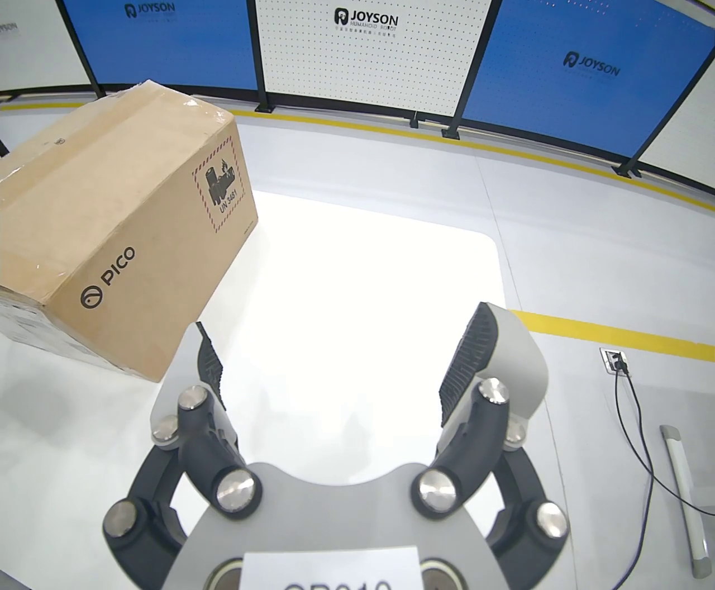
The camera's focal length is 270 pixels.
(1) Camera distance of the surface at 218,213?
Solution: The surface at 218,213 appears at a camera distance of 346 mm.
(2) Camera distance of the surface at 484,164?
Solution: The surface at 484,164 appears at a camera distance of 1855 mm.
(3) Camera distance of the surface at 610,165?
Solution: The surface at 610,165 appears at a camera distance of 2034 mm.
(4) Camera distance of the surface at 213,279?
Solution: The surface at 213,279 appears at a camera distance of 374 mm.
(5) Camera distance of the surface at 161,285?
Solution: The surface at 161,285 appears at a camera distance of 282 mm.
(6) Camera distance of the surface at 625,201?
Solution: The surface at 625,201 appears at a camera distance of 1773 mm.
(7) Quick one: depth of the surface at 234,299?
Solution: The scene depth at the surface at 234,299 is 379 mm.
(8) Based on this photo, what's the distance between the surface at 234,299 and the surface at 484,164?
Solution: The surface at 234,299 and the surface at 484,164 are 2110 mm apart.
